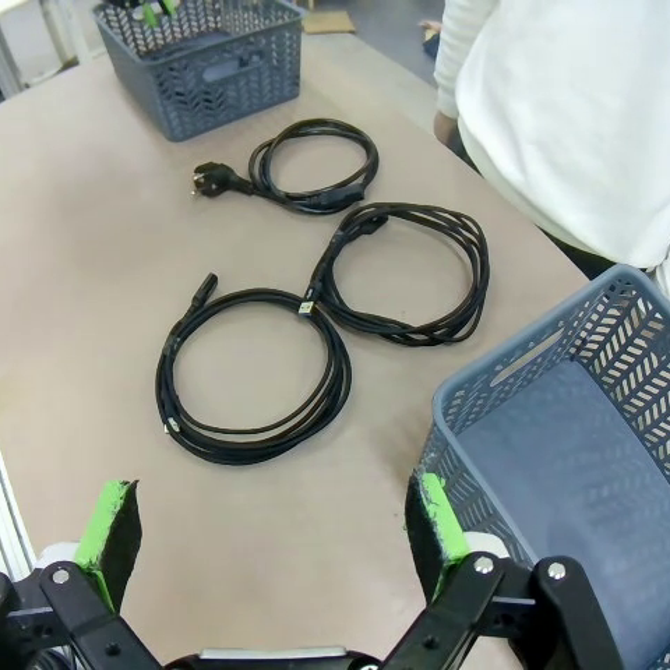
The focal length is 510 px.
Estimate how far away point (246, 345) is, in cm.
45.6
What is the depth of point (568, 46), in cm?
36.6
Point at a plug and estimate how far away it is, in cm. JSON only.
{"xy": [212, 177], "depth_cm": 53.3}
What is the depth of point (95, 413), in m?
0.43
